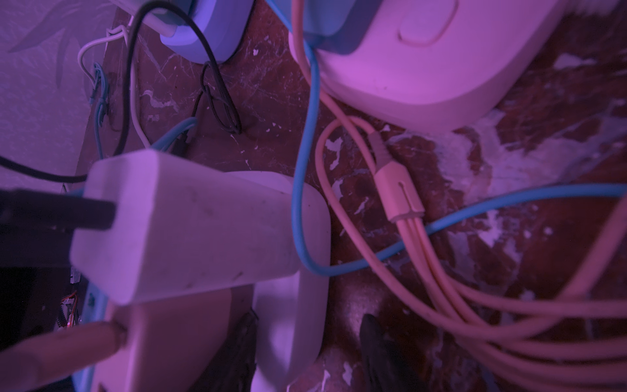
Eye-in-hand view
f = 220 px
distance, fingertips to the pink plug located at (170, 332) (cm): 5
